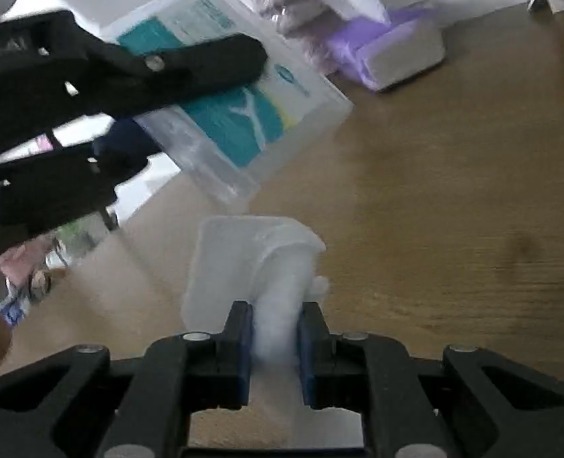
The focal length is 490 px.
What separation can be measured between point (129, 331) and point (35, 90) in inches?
12.07

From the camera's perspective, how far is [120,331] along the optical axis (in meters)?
0.391

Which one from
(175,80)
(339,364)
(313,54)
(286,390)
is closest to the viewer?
(339,364)

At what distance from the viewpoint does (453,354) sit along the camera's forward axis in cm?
8.7

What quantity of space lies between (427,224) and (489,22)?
41.9cm

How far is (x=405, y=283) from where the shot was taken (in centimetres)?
26.6

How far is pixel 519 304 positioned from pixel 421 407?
165mm

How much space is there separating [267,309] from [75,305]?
43.9cm

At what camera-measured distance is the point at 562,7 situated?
46.4cm

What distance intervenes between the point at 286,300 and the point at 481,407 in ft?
0.205

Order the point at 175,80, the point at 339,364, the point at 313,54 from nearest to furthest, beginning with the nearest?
the point at 339,364 → the point at 175,80 → the point at 313,54

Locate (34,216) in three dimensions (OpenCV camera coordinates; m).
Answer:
(-0.088, -0.003, 0.162)

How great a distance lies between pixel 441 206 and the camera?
30.8 centimetres

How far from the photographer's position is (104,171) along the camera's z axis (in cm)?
17.6

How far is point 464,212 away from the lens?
0.287m

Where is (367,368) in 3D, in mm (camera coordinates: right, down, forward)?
(15, 24, 84)

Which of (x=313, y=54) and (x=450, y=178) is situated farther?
(x=313, y=54)

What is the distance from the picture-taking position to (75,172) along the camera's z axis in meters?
0.171

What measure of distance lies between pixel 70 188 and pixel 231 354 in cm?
10.9

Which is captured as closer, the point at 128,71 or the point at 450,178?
the point at 128,71

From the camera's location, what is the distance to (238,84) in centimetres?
15.4

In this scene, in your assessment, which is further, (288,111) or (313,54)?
(313,54)

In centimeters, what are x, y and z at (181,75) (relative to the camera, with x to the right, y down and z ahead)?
(-3.0, -4.6, 14.2)
